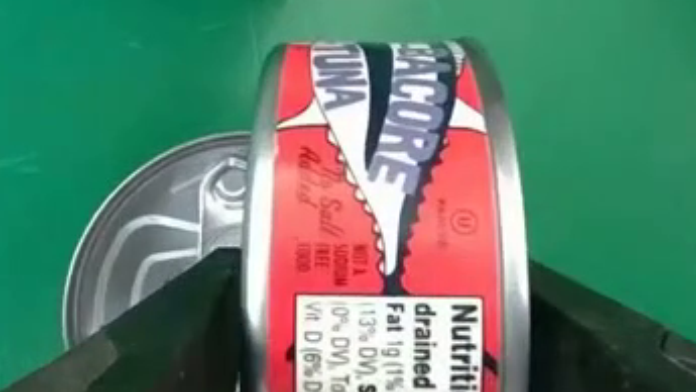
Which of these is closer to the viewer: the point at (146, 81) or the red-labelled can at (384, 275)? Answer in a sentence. The closer one is the red-labelled can at (384, 275).
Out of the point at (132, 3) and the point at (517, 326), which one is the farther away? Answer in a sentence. My answer is the point at (132, 3).
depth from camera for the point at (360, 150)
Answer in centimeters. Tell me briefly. Looks like 8.1 cm.
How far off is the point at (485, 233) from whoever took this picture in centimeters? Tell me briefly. About 7.9 cm.
